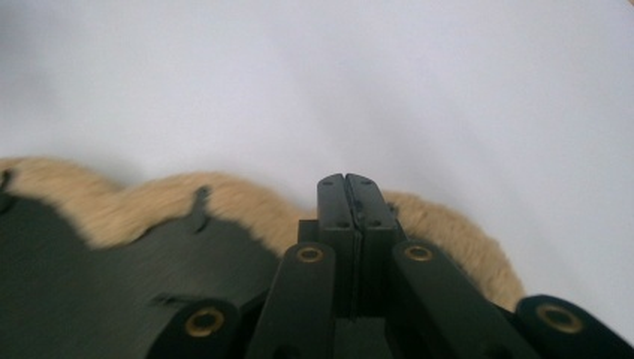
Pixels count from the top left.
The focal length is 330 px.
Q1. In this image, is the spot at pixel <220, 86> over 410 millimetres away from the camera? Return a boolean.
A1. false

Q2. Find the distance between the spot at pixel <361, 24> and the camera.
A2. approximately 214 millimetres

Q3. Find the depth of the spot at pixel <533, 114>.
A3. approximately 204 millimetres

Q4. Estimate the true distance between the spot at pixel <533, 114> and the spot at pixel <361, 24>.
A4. approximately 124 millimetres

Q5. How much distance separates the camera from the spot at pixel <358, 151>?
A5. approximately 191 millimetres

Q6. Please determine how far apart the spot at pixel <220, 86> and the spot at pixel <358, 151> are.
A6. approximately 92 millimetres

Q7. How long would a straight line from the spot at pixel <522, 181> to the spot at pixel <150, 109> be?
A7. approximately 225 millimetres

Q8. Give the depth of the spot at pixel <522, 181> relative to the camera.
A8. approximately 192 millimetres

